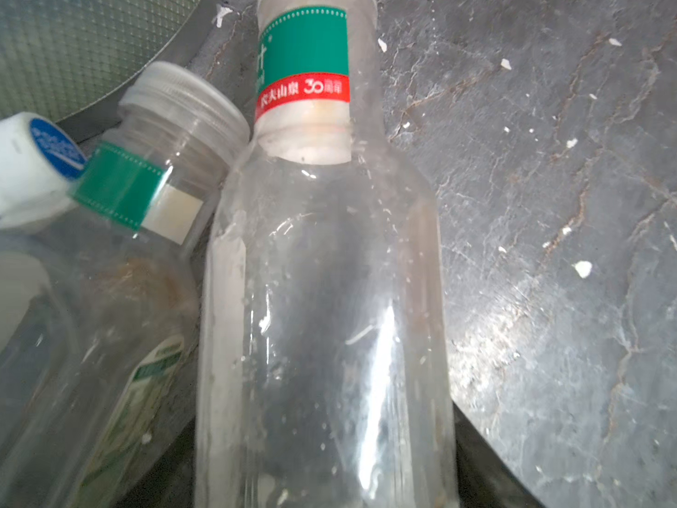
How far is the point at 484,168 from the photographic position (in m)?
0.144

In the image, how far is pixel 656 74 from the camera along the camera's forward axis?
0.154 m

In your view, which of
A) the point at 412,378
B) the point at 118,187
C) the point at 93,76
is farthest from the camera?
the point at 93,76

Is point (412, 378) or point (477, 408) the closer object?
point (412, 378)

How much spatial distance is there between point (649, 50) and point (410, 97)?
12.7 cm

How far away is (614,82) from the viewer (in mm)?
152

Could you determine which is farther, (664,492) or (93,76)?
(664,492)

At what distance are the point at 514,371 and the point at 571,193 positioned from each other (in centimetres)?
8.1

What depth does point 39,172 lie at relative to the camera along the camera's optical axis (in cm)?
9.1

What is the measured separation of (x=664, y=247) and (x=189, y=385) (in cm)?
21.6

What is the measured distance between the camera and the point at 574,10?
15.5 centimetres

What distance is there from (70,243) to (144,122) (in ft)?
0.124

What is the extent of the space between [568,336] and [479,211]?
62mm

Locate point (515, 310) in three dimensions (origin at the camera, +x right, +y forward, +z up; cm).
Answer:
(7.7, 13.9, -2.2)

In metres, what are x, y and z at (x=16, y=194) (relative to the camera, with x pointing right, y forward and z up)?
(-0.097, 0.090, 0.017)

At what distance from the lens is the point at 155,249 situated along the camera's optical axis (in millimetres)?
90

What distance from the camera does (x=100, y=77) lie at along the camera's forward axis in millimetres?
114

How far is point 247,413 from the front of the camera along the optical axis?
2.44 inches

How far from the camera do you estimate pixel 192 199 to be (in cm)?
9.6

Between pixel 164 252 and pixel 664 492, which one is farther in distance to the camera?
pixel 664 492

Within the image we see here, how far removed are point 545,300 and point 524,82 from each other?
9.8 cm

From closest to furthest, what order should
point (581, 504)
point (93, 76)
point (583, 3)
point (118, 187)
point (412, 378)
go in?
point (412, 378)
point (118, 187)
point (93, 76)
point (581, 504)
point (583, 3)

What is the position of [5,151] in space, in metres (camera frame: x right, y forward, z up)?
(-0.099, 0.088, 0.028)
